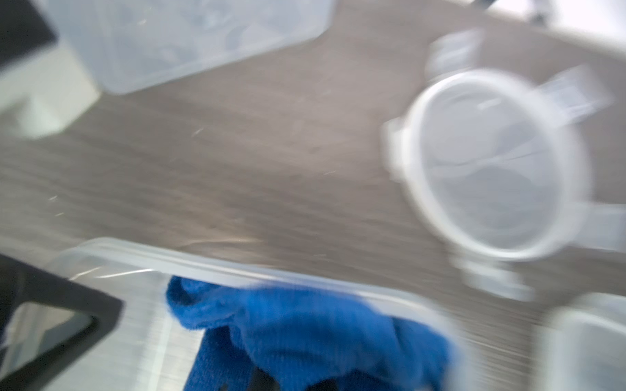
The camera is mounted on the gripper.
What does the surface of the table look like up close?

It is greyish brown with fine, streaky lines like wood grain.

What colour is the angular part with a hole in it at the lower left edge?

Black

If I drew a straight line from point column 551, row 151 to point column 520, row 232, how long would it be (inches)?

3.1

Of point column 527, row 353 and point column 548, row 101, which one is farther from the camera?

point column 548, row 101

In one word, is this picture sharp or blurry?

Blurry

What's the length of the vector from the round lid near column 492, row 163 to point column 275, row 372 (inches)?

8.7

